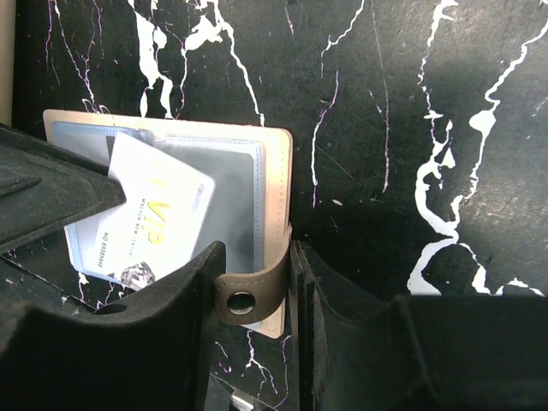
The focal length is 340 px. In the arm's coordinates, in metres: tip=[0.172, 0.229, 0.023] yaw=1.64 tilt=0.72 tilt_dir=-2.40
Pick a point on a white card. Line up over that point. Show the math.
White card: pixel (147, 235)
Going straight down, the gripper lands at: (258, 244)
Error right in the image ~ -0.063 m
Error up in the image ~ -0.007 m (measured parallel to the ground, though from here the point appears above the landing spot)
Image right, in the arm's axes = (cos(yaw), sin(yaw)) = (cos(1.64), sin(1.64)) = (-0.069, 0.998)
Image up, in the arm's axes = (-sin(yaw), cos(yaw)) = (-0.998, -0.069)
Move = error right * image right + error up * image up = -0.063 * (-0.069, 0.998) + (-0.007) * (-0.998, -0.069) = (0.011, -0.062) m
New position = tip + move = (0.172, 0.229) + (0.011, -0.062) = (0.183, 0.167) m
Distance to move = sqrt(0.011**2 + (-0.062)**2) = 0.063 m
Lined up before the move (within 0.02 m)? 0.063 >= 0.02, so no
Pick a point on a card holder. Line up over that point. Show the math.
Card holder: pixel (263, 287)
Going straight down, the gripper lands at: (258, 244)
Error right in the image ~ 0.018 m
Error up in the image ~ -0.001 m
Image right, in the arm's axes = (cos(yaw), sin(yaw)) = (cos(1.64), sin(1.64)) = (-0.069, 0.998)
Image up, in the arm's axes = (-sin(yaw), cos(yaw)) = (-0.998, -0.069)
Move = error right * image right + error up * image up = 0.018 * (-0.069, 0.998) + (-0.001) * (-0.998, -0.069) = (0.000, 0.018) m
New position = tip + move = (0.172, 0.229) + (0.000, 0.018) = (0.172, 0.247) m
Distance to move = sqrt(0.000**2 + 0.018**2) = 0.018 m
Lined up before the move (within 0.02 m)? 0.018 < 0.02, so yes
